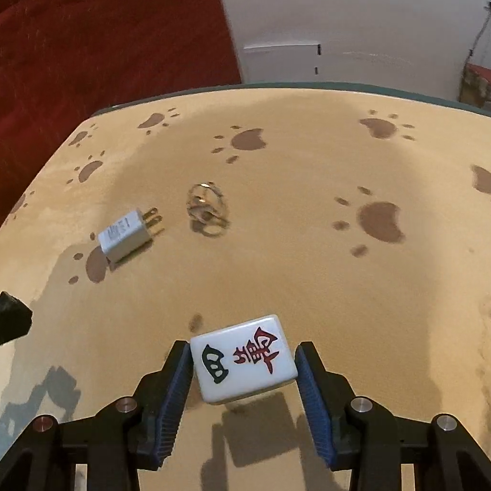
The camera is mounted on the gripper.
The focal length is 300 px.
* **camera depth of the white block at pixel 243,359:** 113 mm
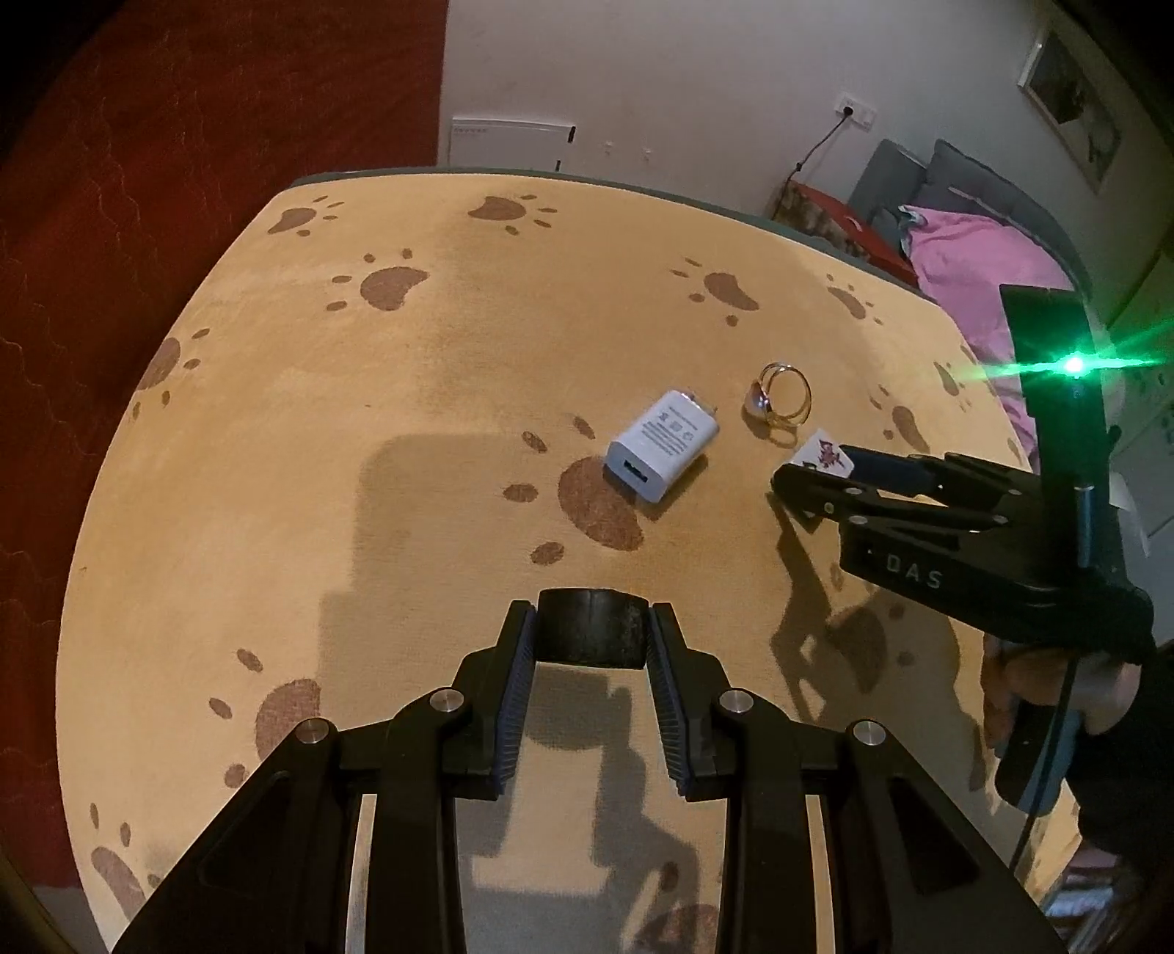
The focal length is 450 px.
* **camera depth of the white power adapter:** 183 mm
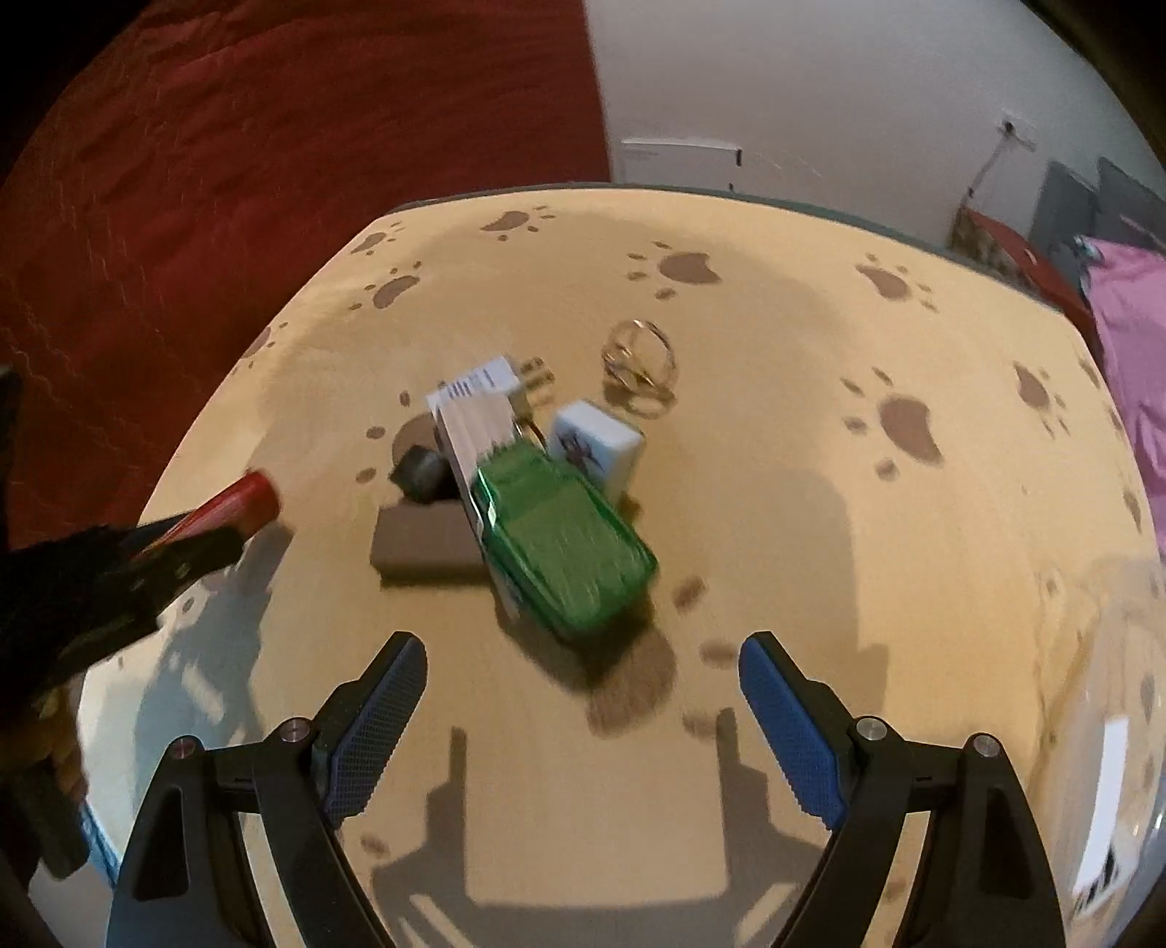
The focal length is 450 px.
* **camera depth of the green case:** 136 mm
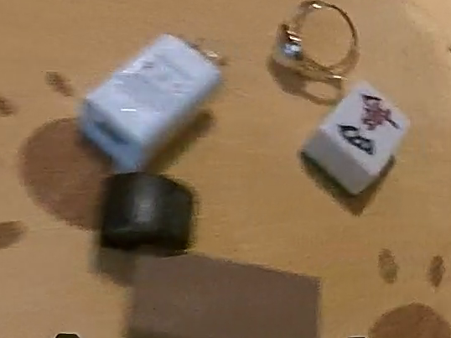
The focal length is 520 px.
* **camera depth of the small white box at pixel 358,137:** 187 mm
